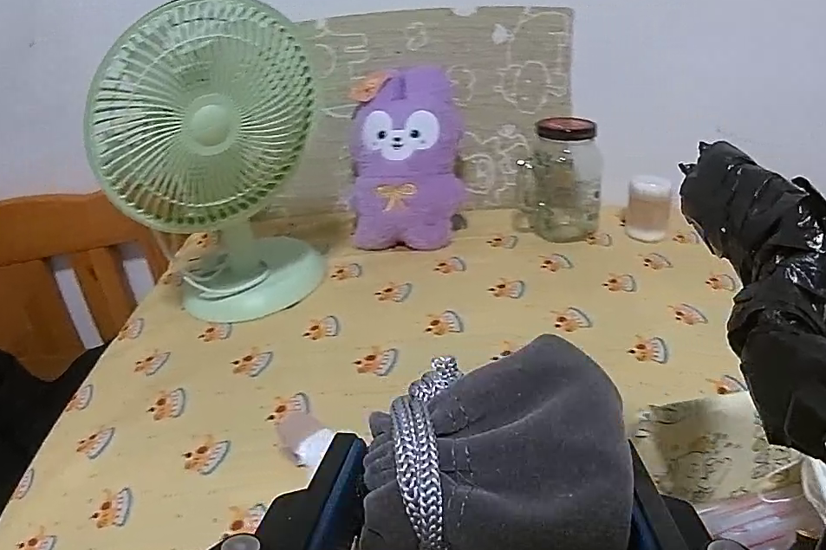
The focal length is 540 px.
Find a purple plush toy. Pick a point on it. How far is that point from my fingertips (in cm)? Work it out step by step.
Where the fingertips would meet: at (477, 448), depth ≈ 13.1 cm
Purple plush toy: at (407, 193), depth ≈ 59.9 cm
Forward = object depth - fingertip depth = 59.9 - 13.1 = 46.8 cm
Right of the fingertips ≈ -8.0 cm
Down from the fingertips ≈ -16.7 cm
Distance = √(forward² + right² + down²) = √(46.8² + (-8.0)² + (-16.7)²) = 50.3 cm
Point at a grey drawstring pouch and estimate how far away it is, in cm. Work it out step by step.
Pixel: (498, 470)
Edges: (370, 445), (632, 481)
Size in pixels = √((632 - 370)² + (481 - 445)²) = 264 px
True size ≈ 5.0 cm
Depth = focal length × true size / size in pixels = 540 × 5.0 / 264 = 10.2 cm
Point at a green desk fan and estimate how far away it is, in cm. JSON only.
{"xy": [200, 103], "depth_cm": 36.5}
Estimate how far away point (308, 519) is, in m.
0.085
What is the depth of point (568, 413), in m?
0.101
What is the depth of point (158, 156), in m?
0.372
